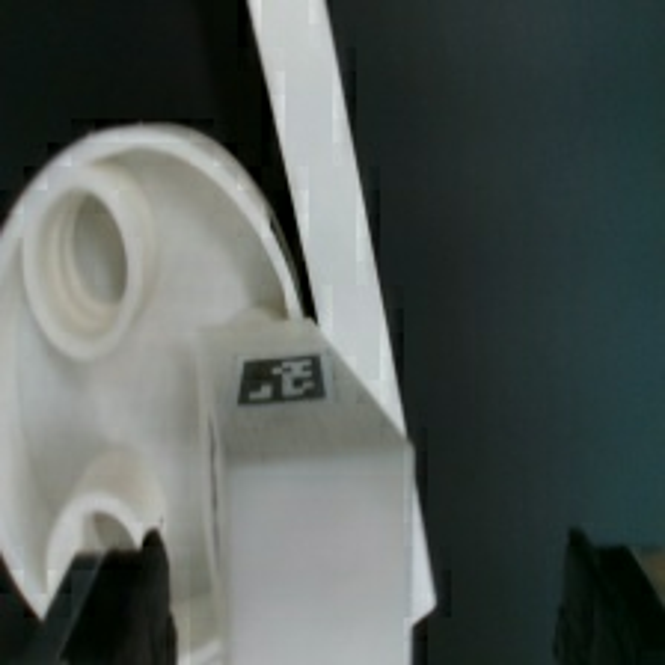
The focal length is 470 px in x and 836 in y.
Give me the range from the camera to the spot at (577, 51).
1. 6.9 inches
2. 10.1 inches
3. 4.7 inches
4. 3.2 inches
1
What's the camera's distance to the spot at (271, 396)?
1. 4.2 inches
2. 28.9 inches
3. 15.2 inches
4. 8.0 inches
1
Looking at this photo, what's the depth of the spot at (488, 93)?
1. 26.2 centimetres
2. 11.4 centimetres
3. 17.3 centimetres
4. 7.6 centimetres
3
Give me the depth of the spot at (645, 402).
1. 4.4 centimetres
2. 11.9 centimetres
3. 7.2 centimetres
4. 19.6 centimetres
4
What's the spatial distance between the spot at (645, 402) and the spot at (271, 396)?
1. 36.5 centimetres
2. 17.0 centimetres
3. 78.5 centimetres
2
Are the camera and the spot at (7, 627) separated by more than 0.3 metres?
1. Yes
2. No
2
